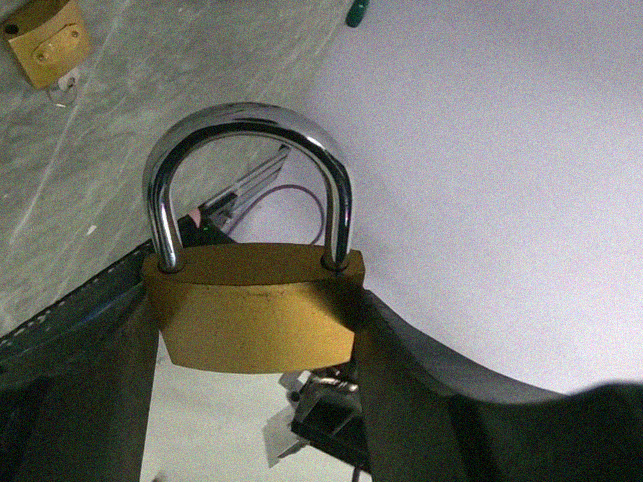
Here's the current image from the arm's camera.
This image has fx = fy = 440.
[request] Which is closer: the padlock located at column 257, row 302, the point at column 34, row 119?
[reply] The padlock located at column 257, row 302
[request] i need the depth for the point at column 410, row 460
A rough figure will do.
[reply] 8 centimetres
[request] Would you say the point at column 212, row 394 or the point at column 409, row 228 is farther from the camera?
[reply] The point at column 212, row 394
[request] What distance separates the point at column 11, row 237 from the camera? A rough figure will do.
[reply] 25 centimetres
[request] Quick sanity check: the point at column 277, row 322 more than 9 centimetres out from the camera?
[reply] Yes
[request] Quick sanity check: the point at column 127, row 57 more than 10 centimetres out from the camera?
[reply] Yes
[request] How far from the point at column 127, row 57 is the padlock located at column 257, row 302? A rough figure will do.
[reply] 21 centimetres
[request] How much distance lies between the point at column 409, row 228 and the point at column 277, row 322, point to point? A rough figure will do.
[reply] 68 centimetres
